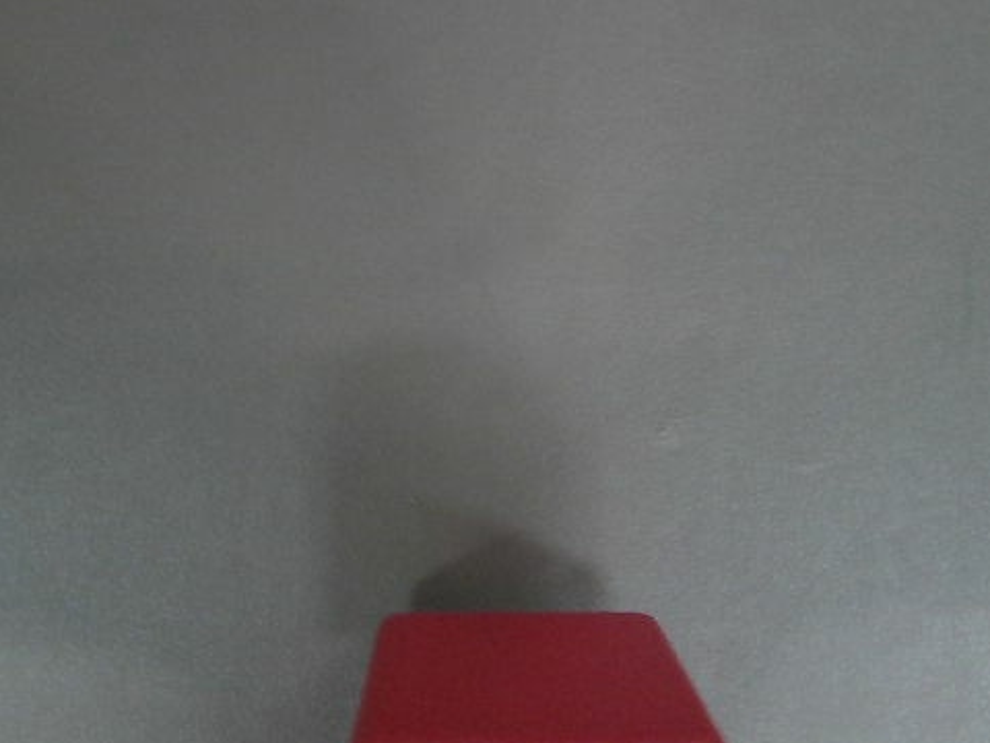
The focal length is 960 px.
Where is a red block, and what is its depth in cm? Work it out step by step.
Pixel: (471, 692)
Edge pixels: (366, 693), (696, 693)
Size in the image = 696 − 366 = 330 px
True size ≈ 4.4 cm
Depth = focal length × true size ÷ size in the image = 960 × 4.4 ÷ 330 = 12.8 cm
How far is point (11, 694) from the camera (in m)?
0.174
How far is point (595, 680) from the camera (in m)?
0.133
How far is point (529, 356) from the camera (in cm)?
17.8
